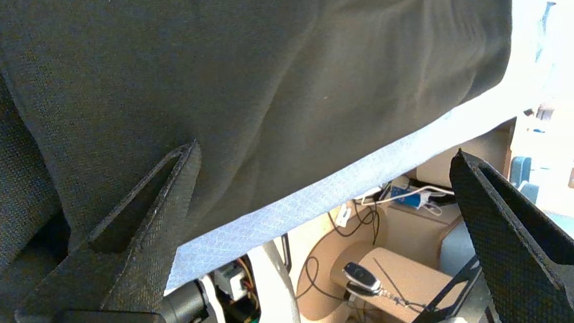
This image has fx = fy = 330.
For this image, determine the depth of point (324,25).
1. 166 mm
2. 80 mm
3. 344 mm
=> 1.
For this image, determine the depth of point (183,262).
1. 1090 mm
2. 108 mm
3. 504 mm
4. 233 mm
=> 4.
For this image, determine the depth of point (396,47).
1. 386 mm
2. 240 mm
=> 2.
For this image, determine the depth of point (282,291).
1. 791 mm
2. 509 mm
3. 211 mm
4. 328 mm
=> 1.
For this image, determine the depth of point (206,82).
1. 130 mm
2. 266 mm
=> 1.
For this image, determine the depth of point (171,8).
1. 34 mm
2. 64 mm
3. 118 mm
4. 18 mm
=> 3.
